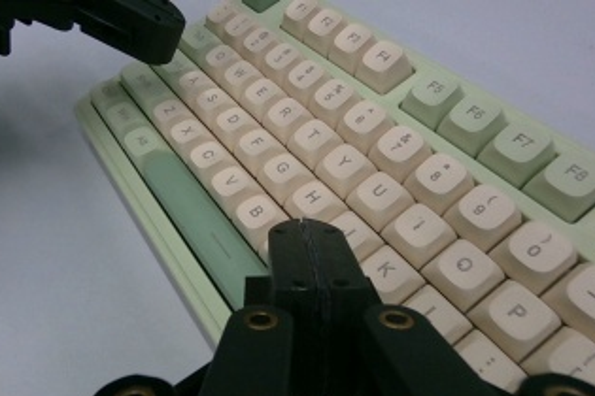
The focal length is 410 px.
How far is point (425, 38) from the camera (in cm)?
22.1
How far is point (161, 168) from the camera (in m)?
0.179
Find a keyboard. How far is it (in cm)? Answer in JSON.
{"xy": [297, 121], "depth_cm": 17.5}
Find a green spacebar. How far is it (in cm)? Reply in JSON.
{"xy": [231, 263], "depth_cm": 14.7}
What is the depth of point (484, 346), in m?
0.116
